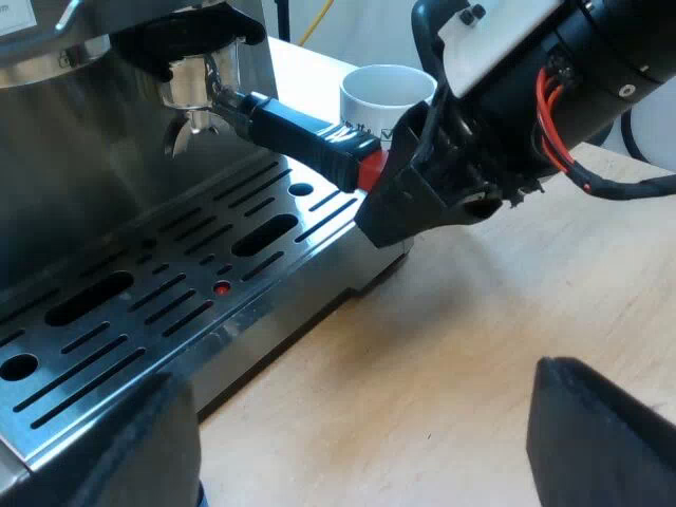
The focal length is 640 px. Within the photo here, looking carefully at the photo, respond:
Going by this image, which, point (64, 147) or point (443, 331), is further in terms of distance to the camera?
point (443, 331)

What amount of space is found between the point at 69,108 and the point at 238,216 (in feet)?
0.417

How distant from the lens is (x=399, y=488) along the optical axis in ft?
1.159

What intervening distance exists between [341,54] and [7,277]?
1.399 metres

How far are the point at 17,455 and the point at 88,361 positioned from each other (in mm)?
61

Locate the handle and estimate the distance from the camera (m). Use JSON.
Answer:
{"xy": [289, 128], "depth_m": 0.331}

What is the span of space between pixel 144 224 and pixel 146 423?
364 mm

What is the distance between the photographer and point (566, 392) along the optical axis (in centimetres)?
10.2

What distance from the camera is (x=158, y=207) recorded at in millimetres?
448

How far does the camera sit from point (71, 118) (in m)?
0.369

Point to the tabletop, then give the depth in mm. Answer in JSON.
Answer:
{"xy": [423, 369], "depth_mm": 419}

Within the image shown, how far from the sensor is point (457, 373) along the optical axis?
16.43 inches

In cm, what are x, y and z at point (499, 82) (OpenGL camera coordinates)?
(6.1, 7.5, -25.7)

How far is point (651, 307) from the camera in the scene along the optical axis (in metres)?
0.466

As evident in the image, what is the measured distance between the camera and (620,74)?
0.764 ft

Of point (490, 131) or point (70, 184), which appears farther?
point (70, 184)

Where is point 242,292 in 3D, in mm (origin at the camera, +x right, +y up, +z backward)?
(-63, -14, -388)

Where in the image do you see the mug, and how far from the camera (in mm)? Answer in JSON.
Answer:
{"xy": [386, 96], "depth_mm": 565}

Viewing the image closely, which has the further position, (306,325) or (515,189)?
(306,325)

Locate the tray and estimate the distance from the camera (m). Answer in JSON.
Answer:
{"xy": [158, 317], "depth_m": 0.373}

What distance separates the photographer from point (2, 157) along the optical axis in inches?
13.65
